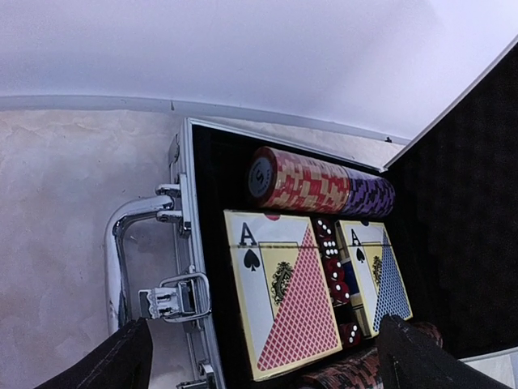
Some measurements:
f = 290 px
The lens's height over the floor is 15 centimeters.
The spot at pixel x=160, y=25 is 6 centimeters above the floor.
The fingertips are 6 centimeters off the floor.
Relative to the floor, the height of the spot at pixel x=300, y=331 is 3 centimeters.
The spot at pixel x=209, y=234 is 3 centimeters above the floor.
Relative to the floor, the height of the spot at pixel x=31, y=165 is 0 centimeters.
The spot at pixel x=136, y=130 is 0 centimeters above the floor.
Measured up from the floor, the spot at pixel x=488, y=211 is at 12 centimeters.
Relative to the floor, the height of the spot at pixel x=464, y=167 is 11 centimeters.
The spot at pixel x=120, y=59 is 3 centimeters above the floor.
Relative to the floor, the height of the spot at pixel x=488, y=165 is 13 centimeters.
